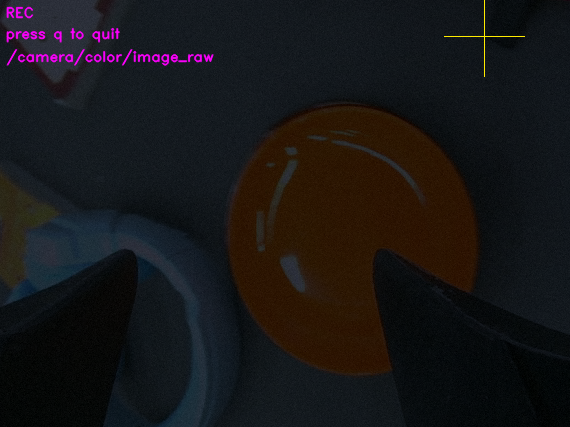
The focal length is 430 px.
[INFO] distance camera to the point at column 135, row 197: 37.9 cm
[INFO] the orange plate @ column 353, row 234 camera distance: 25.6 cm
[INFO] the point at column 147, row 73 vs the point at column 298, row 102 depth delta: 8.2 cm
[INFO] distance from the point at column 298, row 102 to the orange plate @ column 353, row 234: 9.8 cm
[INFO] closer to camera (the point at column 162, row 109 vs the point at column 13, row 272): the point at column 162, row 109
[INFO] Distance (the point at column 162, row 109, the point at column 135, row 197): 8.3 cm
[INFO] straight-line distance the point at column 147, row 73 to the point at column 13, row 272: 28.3 cm
